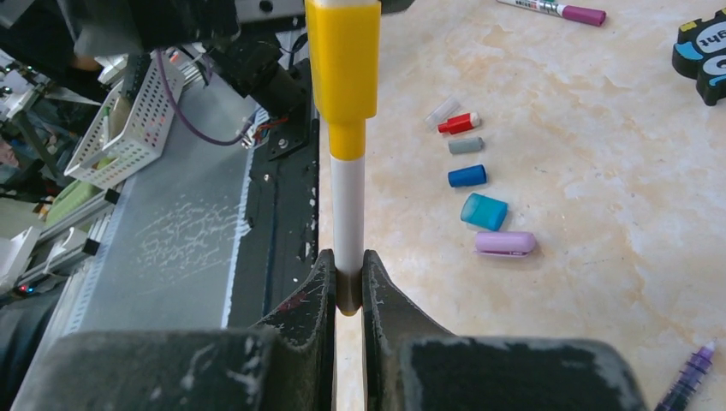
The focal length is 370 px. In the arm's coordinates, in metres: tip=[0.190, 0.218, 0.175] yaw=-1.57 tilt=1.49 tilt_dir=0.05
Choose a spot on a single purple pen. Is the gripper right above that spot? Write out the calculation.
Single purple pen: pixel (689, 380)
Where the gripper would land: (470, 349)
Error right in the image ≈ 0.116 m
Error up in the image ≈ -0.032 m
Image right, in the arm's axes = (cos(yaw), sin(yaw)) = (cos(-1.57), sin(-1.57)) = (0.001, -1.000)
Image up, in the arm's axes = (-sin(yaw), cos(yaw)) = (1.000, 0.001)
Move = error right · image right + error up · image up = 0.116 · (0.001, -1.000) + (-0.032) · (1.000, 0.001) = (-0.032, -0.116) m
New position = tip + move = (0.190, 0.218) + (-0.032, -0.116) = (0.158, 0.102) m
Distance to move = √((-0.032)² + (-0.116)²) = 0.120 m
Lined up (within 0.02 m)? 0.120 ≥ 0.02, so no
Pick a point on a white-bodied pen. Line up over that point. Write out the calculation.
White-bodied pen: pixel (348, 206)
Where the gripper would land: (470, 349)
Error right in the image ≈ 0.024 m (measured parallel to the ground, though from here the point appears left of the landing spot)
Error up in the image ≈ -0.008 m (measured parallel to the ground, though from here the point appears above the landing spot)
Image right, in the arm's axes = (cos(yaw), sin(yaw)) = (cos(-1.57), sin(-1.57)) = (0.001, -1.000)
Image up, in the arm's axes = (-sin(yaw), cos(yaw)) = (1.000, 0.001)
Move = error right · image right + error up · image up = 0.024 · (0.001, -1.000) + (-0.008) · (1.000, 0.001) = (-0.008, -0.024) m
New position = tip + move = (0.190, 0.218) + (-0.008, -0.024) = (0.182, 0.194) m
Distance to move = √((-0.008)² + (-0.024)²) = 0.025 m
Lined up already (within 0.02 m)? 0.025 ≥ 0.02, so no
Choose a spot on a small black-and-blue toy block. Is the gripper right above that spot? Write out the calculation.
Small black-and-blue toy block: pixel (706, 51)
Where the gripper would land: (470, 349)
Error right in the image ≈ 0.208 m
Error up in the image ≈ 0.172 m
Image right, in the arm's axes = (cos(yaw), sin(yaw)) = (cos(-1.57), sin(-1.57)) = (0.001, -1.000)
Image up, in the arm's axes = (-sin(yaw), cos(yaw)) = (1.000, 0.001)
Move = error right · image right + error up · image up = 0.208 · (0.001, -1.000) + 0.172 · (1.000, 0.001) = (0.172, -0.208) m
New position = tip + move = (0.190, 0.218) + (0.172, -0.208) = (0.362, 0.010) m
Distance to move = √(0.172² + (-0.208)²) = 0.270 m
Lined up (within 0.02 m)? 0.270 ≥ 0.02, so no
